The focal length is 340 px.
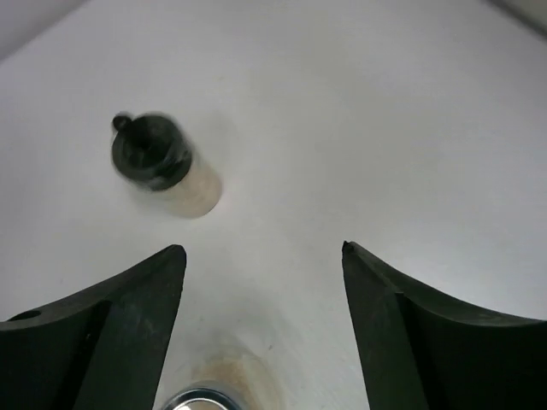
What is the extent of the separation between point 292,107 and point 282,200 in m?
0.112

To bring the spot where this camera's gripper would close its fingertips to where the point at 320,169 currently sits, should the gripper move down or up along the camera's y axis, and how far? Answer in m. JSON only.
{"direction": "up", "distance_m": 0.060}

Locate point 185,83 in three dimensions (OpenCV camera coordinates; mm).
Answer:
(-110, -153, 414)

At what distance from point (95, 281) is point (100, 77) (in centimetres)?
26.2

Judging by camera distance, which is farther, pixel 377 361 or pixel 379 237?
pixel 379 237

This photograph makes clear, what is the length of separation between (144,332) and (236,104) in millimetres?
332

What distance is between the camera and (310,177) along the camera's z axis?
35.9 centimetres

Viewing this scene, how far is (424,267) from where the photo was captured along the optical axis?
0.319 meters

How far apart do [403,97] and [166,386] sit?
38.4 centimetres

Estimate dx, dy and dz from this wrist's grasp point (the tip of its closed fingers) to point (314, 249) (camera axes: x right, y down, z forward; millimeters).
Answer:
(44, 23, 187)

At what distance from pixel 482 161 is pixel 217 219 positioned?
0.916ft

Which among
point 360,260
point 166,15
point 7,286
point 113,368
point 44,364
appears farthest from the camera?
point 166,15

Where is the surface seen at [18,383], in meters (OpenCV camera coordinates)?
(-0.044, 0.030, 0.058)

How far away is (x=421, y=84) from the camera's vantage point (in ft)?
1.231

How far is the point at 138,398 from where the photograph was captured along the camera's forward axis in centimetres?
10.1

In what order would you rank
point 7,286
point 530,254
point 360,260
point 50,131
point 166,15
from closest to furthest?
point 360,260
point 530,254
point 7,286
point 50,131
point 166,15

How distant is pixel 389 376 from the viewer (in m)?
0.091

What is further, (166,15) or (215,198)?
(166,15)

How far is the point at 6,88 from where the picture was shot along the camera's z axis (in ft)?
1.467

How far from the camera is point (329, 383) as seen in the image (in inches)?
11.80

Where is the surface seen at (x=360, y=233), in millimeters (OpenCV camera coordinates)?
(84, 26, 335)

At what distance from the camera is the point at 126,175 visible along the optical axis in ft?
0.860

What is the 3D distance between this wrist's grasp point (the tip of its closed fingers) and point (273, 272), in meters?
0.191

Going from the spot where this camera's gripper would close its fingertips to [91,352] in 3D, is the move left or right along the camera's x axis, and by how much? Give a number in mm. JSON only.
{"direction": "left", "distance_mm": 36}

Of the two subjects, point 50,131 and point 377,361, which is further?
point 50,131

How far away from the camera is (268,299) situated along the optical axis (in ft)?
1.075

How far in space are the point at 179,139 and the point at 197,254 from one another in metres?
0.132
